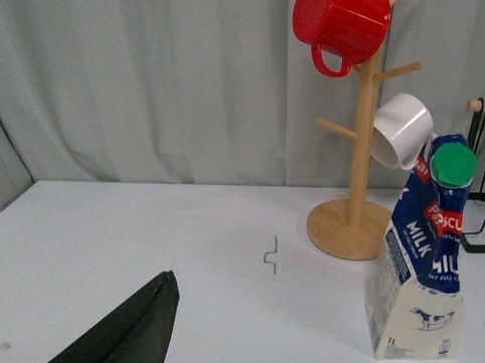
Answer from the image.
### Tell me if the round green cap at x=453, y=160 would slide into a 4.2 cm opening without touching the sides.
Yes.

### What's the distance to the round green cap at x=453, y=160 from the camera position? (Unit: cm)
28.2 cm.

